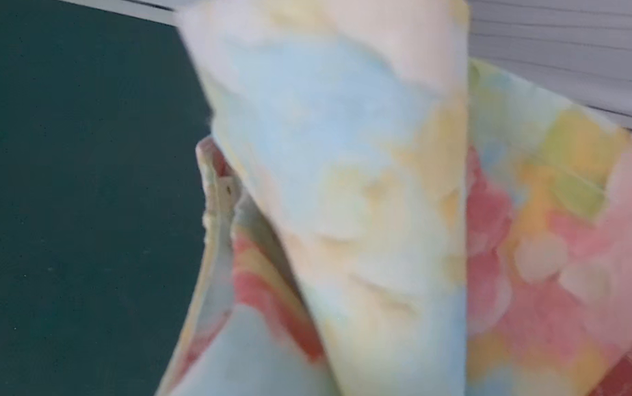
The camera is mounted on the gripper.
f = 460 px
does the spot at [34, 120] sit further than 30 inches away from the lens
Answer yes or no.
no
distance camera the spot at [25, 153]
~13.8 inches
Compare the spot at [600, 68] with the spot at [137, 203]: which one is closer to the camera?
the spot at [600, 68]
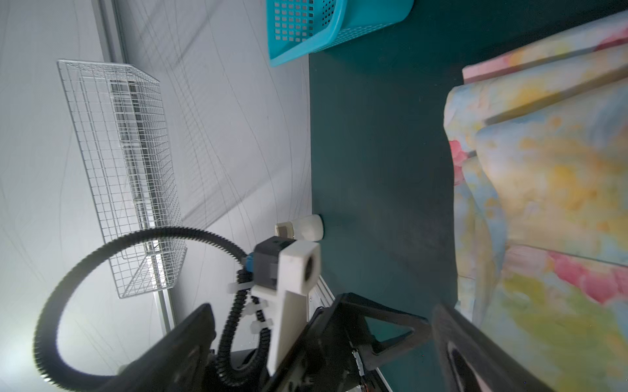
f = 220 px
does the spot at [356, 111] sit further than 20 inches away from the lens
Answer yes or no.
no
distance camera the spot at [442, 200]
~9.1 inches
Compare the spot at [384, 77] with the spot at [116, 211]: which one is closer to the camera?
the spot at [384, 77]
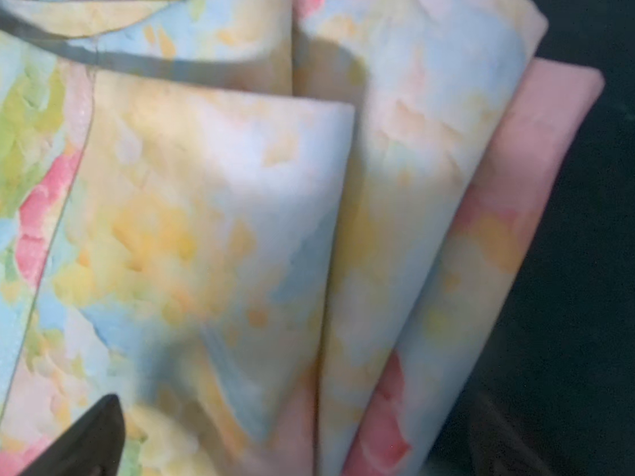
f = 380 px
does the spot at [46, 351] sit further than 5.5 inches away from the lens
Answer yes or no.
no
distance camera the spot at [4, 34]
~4.2 inches
